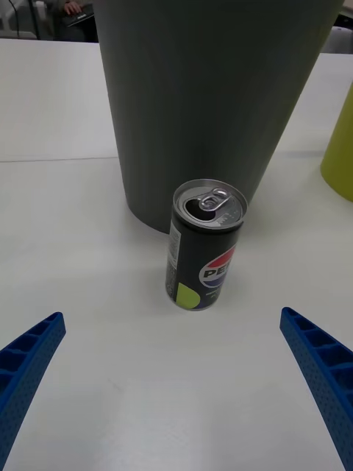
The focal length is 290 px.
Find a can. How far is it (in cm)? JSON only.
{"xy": [205, 224], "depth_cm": 19.1}
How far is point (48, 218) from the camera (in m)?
0.326
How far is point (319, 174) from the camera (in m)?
0.433
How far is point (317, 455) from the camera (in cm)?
19.3
